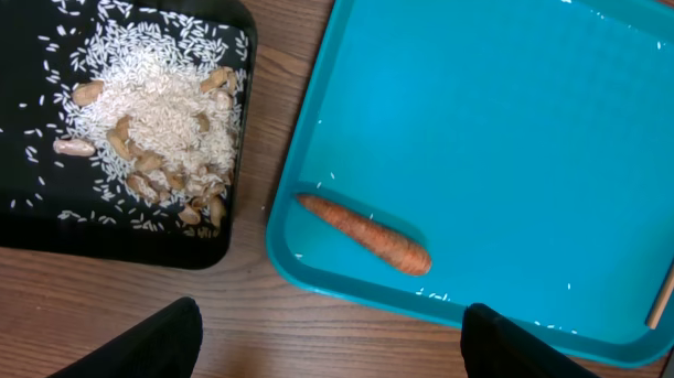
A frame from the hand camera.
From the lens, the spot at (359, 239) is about 28.5 cm away.
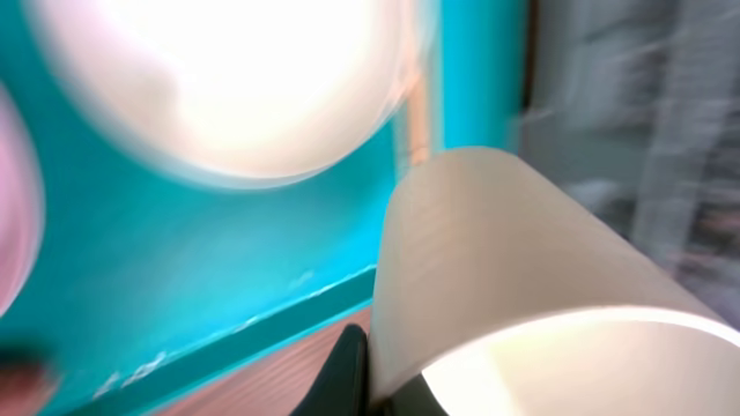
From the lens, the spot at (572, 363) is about 10.9 cm away.
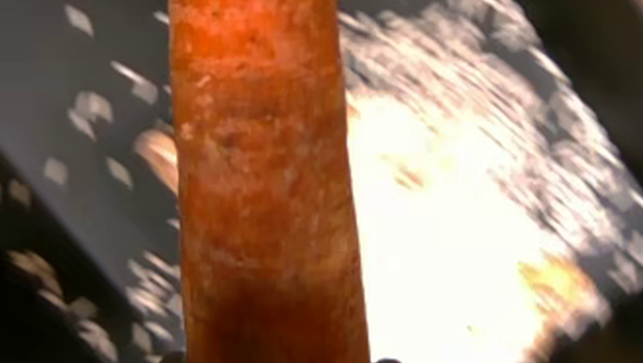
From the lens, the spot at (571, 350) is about 20.6 cm away.
